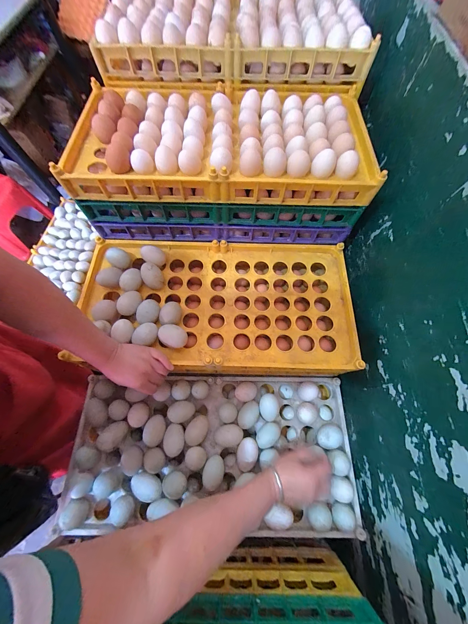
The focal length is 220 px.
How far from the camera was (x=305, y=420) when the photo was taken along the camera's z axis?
0.48 metres

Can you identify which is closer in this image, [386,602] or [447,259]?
[447,259]

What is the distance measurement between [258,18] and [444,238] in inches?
24.38

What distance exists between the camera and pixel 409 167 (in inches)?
15.06

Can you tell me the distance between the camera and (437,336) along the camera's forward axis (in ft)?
1.04

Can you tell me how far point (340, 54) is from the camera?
0.43 m

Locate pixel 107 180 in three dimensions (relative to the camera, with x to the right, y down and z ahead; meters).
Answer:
(-0.229, -0.237, 0.399)

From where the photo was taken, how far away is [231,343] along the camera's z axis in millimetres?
473

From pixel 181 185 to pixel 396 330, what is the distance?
0.47m

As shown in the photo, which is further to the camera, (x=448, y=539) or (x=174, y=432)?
(x=174, y=432)

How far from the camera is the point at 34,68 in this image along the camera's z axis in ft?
3.92

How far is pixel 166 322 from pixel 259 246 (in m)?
0.28

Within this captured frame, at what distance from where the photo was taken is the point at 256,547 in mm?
445

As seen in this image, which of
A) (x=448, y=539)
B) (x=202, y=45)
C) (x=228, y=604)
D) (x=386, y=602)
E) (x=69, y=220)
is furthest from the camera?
(x=69, y=220)

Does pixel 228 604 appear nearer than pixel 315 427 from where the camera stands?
Yes

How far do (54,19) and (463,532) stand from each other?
2.55 metres

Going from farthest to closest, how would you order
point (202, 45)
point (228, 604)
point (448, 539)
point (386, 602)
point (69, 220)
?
point (69, 220)
point (202, 45)
point (386, 602)
point (228, 604)
point (448, 539)

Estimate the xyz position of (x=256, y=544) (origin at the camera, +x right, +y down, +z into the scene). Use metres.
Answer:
(0.047, 0.484, 0.459)

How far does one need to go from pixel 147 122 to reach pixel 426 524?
816mm

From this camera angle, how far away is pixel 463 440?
0.889 ft

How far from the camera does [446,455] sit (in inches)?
11.44

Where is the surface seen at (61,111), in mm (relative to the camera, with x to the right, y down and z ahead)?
(-1193, -1382, 1523)

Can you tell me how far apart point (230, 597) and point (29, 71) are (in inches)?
84.83
